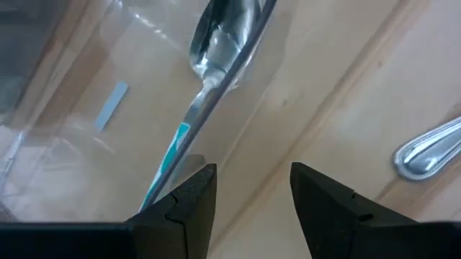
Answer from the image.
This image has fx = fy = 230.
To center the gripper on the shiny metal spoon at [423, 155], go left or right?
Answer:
right
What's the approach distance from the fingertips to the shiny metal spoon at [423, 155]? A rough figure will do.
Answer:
2 cm
